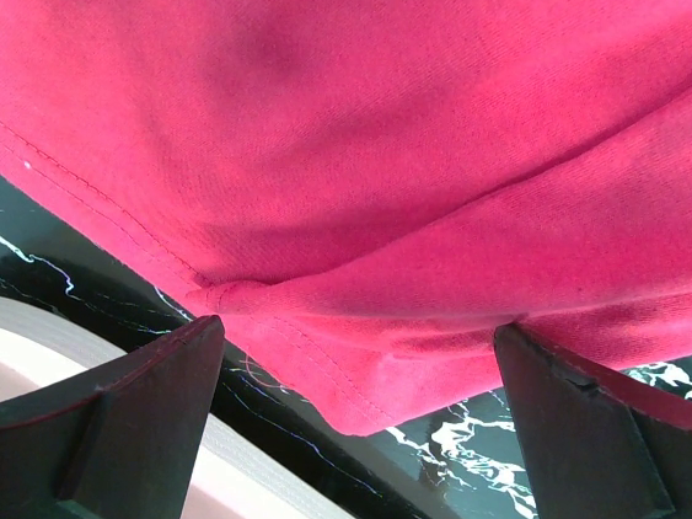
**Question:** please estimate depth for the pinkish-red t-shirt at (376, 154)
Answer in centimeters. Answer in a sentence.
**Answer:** Its depth is about 11.7 centimetres.

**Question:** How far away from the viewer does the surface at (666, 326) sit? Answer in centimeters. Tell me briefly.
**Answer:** 11.5 centimetres, roughly.

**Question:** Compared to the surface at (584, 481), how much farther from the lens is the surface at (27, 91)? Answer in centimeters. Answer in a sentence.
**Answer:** That's about 3.5 centimetres.

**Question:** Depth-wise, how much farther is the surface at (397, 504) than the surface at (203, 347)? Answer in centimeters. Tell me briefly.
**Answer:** Roughly 13.9 centimetres farther from the camera.

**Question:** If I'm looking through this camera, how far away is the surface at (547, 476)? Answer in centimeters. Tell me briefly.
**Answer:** About 10.8 centimetres from the camera.

